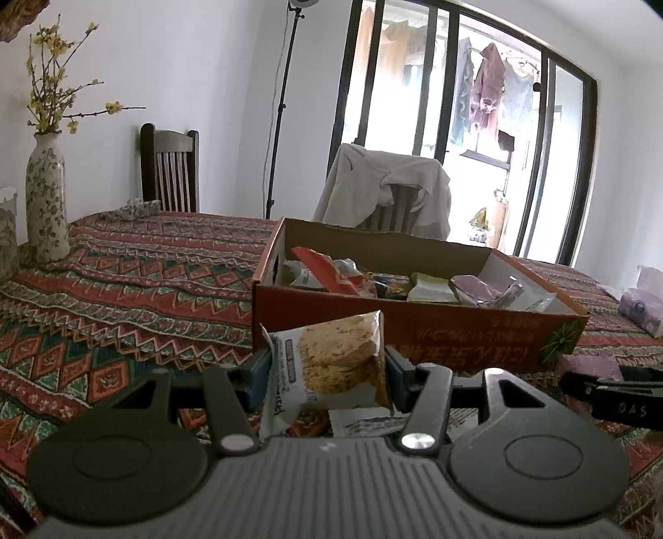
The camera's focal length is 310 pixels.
Which of the surface at (378,201) and the surface at (591,223) is at the greater distance from the camera?
Answer:
the surface at (591,223)
Need to know if the surface at (77,207) is further from the camera than the surface at (506,461).
Answer:
yes
Which has more distance from the camera: the surface at (549,108) or the surface at (409,225)?
Answer:
the surface at (549,108)
Could you tell me how far apart the surface at (549,108) and the surface at (409,225) really are?
Answer:
1.98 m
The surface at (449,104) — depth?
Answer:
1.84 m
